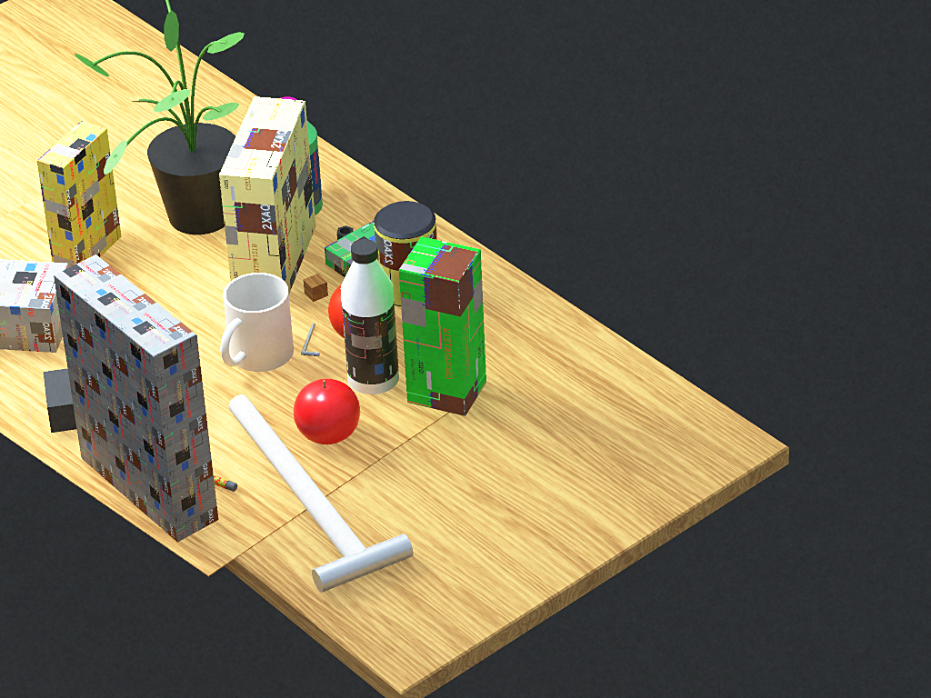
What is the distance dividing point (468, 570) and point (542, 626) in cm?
123.4

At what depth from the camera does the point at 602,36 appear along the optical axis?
5.83m

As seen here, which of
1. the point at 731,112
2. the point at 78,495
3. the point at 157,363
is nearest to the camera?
the point at 157,363

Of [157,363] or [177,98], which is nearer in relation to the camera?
[157,363]

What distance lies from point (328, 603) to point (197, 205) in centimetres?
69.0

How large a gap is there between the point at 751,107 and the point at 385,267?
2031mm

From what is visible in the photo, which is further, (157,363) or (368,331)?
(368,331)

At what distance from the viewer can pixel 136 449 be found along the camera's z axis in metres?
3.42

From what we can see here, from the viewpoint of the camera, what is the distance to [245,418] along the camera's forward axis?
11.714 ft

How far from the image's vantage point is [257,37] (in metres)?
5.88

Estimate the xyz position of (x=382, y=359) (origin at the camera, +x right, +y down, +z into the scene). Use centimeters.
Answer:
(-9.6, 1.2, 360.1)

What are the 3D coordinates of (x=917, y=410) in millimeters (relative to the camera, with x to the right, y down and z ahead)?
(719, 98, 4961)

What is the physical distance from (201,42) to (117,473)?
2486 millimetres

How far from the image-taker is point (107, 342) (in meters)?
3.35

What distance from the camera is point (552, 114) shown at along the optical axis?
564.3 centimetres

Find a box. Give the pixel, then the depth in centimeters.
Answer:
[79,195], 377.3 centimeters

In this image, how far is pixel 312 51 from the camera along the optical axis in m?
5.83

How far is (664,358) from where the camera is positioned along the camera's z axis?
5.09 m
